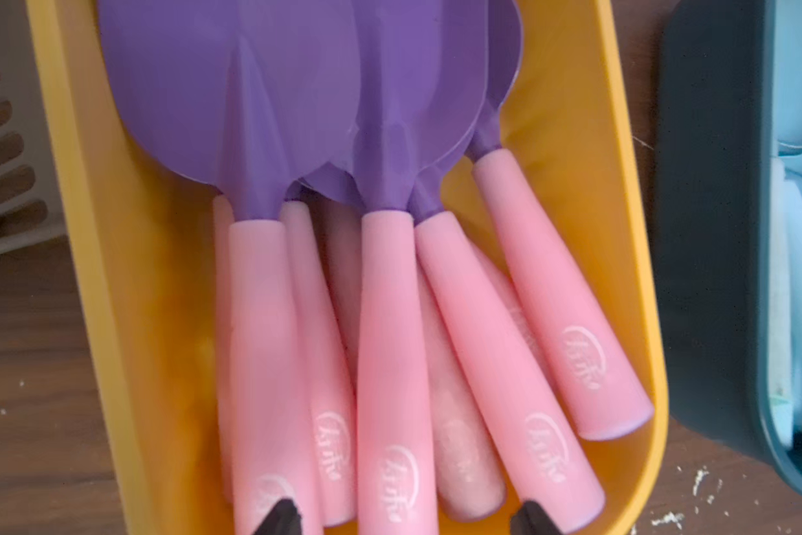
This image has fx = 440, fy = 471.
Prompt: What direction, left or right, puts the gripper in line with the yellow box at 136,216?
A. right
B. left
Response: B

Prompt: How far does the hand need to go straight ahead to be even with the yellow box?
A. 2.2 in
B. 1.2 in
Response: A

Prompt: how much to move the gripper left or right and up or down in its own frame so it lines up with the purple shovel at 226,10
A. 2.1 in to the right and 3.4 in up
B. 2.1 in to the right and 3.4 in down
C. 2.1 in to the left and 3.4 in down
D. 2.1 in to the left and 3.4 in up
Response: D

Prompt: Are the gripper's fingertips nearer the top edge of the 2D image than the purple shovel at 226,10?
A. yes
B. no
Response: B

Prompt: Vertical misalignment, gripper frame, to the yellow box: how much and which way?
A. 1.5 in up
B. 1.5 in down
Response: A

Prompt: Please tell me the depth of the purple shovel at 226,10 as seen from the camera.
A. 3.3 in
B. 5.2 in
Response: B

